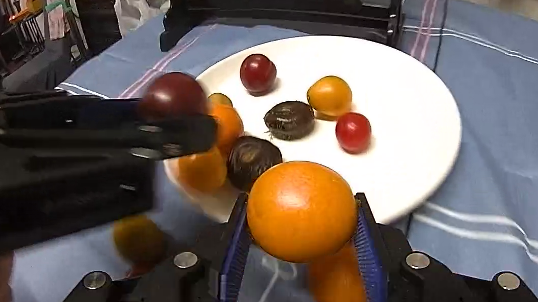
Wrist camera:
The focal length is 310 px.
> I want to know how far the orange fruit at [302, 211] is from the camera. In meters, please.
0.098
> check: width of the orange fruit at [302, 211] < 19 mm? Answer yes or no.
no
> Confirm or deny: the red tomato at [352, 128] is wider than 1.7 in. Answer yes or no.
no
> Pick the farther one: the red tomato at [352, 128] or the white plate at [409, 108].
white plate
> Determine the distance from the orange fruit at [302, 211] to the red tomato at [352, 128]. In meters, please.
0.153
